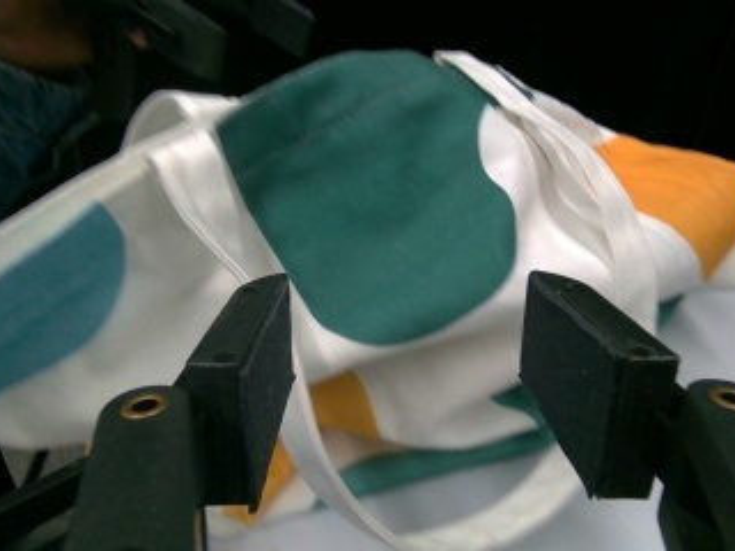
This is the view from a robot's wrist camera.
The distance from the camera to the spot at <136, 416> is 6.4 cm.
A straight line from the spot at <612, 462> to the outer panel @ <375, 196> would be 15.4 cm long.
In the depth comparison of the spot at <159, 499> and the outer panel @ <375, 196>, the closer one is the spot at <159, 499>.
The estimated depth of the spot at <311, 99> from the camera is 20.4 cm.
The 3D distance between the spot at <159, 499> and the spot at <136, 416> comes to 1.6 cm.
